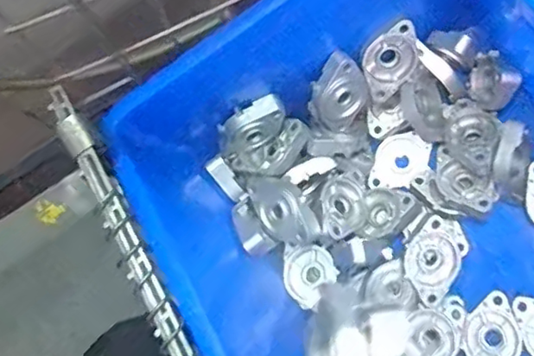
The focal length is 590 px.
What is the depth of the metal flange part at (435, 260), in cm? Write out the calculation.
Edge pixels: (457, 221), (415, 290)
Actual span ≈ 9.0 cm
Apparent span = √((457 - 415)² + (290 - 221)²) = 81 px
Distance = focal length × actual span / apparent span = 590 × 9.0 / 81 = 65.6 cm
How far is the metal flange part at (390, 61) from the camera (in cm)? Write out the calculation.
Edge pixels: (408, 19), (376, 103)
Actual span ≈ 10.2 cm
Apparent span = √((408 - 376)² + (103 - 19)²) = 90 px
Distance = focal length × actual span / apparent span = 590 × 10.2 / 90 = 66.9 cm
